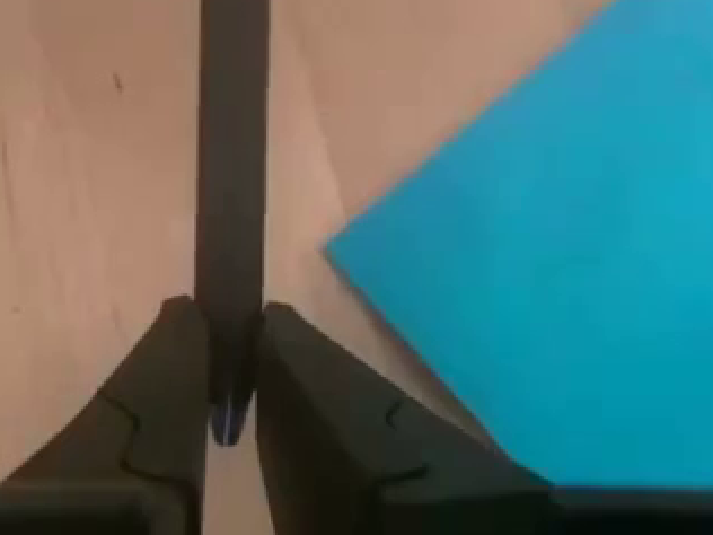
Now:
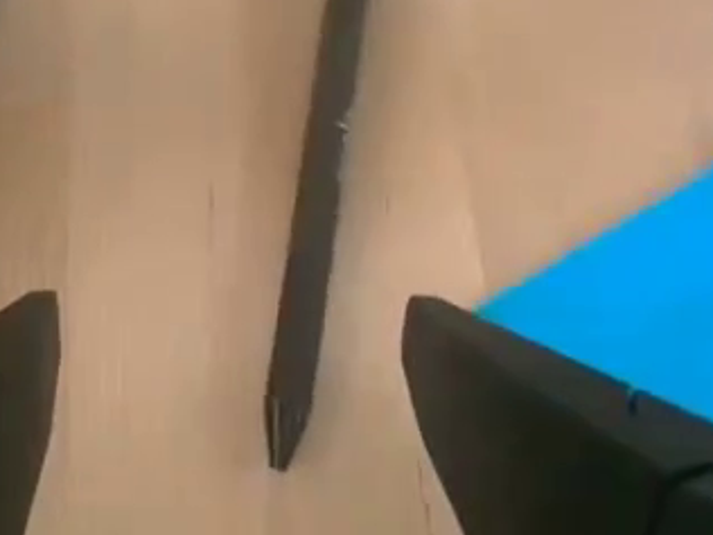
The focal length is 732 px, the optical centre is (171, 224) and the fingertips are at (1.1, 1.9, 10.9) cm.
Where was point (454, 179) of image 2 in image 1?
[298, 93]
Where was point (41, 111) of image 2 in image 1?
out of view
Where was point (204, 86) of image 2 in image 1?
out of view
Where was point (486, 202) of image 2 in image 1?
[336, 112]
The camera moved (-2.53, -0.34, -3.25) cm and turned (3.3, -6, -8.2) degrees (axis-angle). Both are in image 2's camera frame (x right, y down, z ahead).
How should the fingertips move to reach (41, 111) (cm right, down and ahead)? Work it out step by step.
Same point in image 1: out of view, so can't triangulate
Depth ≈ 19.6 cm
Right of the camera = (x - centre x) · depth / focal length = (41 - 171) · 19.6 / 732 = -3.5 cm
Down from the camera = (y - centre y) · depth / focal length = (111 - 224) · 19.6 / 732 = -3.0 cm
Offset = (right, down, depth) - fingertips = (-3.5, -3.0, 19.6) - (1.1, 1.9, 10.9) = (-4.6, -4.9, 8.7) cm
Would closing now pinch that exact spot? no
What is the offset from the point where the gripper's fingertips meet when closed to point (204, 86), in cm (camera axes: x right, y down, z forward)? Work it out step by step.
Same point in image 1: out of view, so can't triangulate
Depth ≈ 18.7 cm
Right of the camera = (x - centre x) · depth / focal length = (204 - 171) · 18.7 / 732 = 0.8 cm
Down from the camera = (y - centre y) · depth / focal length = (86 - 224) · 18.7 / 732 = -3.5 cm
Offset = (right, down, depth) - fingertips = (0.8, -3.5, 18.7) - (1.1, 1.9, 10.9) = (-0.3, -5.4, 7.8) cm
Would closing now pinch that exact spot? no
